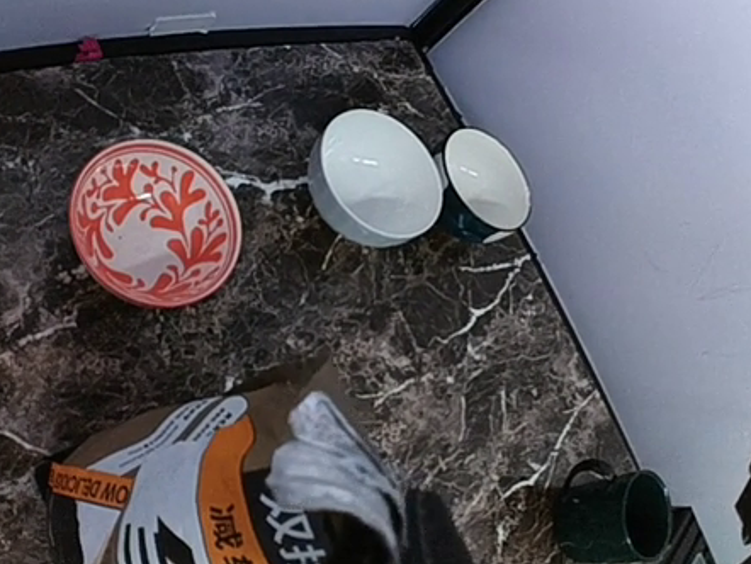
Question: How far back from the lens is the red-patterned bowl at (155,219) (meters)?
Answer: 0.388

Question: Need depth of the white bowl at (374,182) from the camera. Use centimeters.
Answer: 50.8

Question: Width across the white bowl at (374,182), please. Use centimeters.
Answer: 11.2

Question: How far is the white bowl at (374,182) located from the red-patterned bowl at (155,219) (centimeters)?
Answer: 19.6

